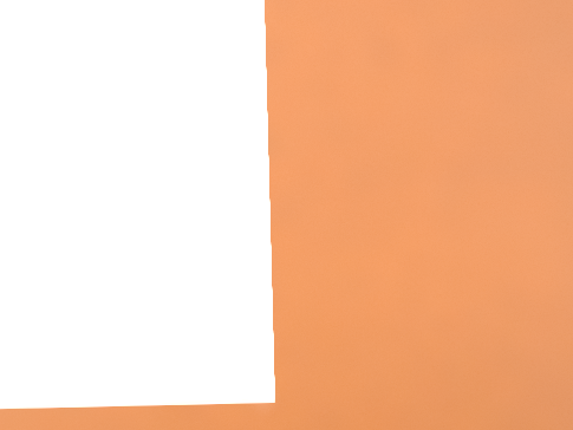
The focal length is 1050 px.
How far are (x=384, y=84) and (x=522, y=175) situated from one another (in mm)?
515

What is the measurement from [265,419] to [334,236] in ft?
1.98

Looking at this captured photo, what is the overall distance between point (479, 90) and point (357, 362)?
3.05ft

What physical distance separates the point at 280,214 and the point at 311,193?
0.38ft

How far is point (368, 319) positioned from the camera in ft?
10.7

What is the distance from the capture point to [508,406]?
326cm

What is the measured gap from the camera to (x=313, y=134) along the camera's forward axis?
10.8 ft

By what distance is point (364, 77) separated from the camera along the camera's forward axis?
10.8ft

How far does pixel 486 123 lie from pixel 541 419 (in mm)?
928

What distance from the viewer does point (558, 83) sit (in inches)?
130

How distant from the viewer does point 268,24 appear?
331 cm

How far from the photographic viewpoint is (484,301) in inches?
129

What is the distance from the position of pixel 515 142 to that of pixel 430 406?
863mm

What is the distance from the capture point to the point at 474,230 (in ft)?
10.8

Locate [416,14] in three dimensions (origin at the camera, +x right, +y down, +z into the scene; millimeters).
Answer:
(411, -634, 3313)

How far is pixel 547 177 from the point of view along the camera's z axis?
330 cm

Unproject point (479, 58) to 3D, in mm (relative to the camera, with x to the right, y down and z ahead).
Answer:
(606, -494, 3311)

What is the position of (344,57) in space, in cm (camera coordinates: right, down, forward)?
(18, -50, 331)
